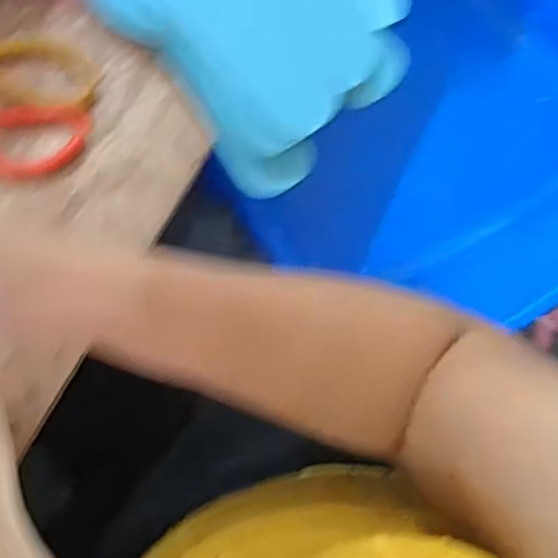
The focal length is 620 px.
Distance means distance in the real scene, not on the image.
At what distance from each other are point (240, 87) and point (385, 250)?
0.367 m

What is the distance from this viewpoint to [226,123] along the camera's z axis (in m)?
0.409

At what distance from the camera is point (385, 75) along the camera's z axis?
0.419 metres

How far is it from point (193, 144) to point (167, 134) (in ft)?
0.065

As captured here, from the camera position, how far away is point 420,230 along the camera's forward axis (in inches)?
29.34

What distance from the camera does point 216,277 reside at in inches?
11.59

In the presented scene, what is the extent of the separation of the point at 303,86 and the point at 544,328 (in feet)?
3.292

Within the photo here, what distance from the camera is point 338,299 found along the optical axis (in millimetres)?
307

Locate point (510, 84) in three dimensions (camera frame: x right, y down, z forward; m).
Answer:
(0.300, -0.260, 0.846)

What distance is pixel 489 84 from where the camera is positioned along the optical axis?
85.9 cm

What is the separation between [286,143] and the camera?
403 mm

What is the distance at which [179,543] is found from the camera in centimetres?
37.1

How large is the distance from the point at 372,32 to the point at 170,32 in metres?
0.136

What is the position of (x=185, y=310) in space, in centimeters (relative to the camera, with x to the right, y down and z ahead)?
(-4.5, 1.4, 28.9)

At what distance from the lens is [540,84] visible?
2.704 ft

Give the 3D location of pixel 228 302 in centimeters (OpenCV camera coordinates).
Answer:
(-2.5, 1.0, 29.5)
